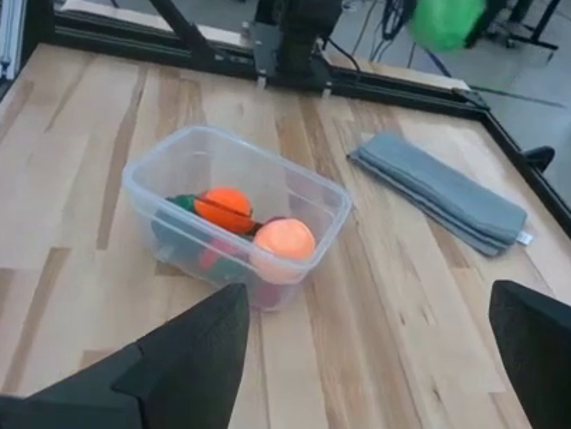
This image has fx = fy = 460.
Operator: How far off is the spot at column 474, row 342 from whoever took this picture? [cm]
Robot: The depth is 42.9 cm.
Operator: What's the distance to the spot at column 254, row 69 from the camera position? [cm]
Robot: Somewhere near 71.9 cm.
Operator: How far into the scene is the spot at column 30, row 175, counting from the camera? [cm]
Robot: 46.8 cm or so.
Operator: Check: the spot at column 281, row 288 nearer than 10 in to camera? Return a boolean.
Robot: False
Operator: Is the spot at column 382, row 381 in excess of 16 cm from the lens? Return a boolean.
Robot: True
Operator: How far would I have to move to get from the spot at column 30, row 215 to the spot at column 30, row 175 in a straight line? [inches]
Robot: approx 2.3 in
